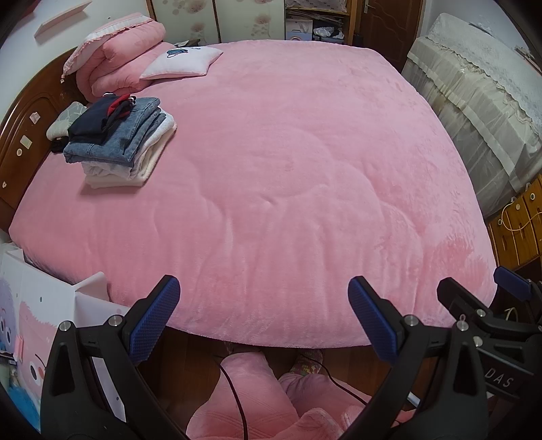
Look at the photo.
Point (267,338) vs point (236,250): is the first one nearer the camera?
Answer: Yes
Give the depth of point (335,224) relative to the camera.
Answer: Roughly 47.3 cm.
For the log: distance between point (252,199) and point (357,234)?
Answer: Approximately 26.7 cm.
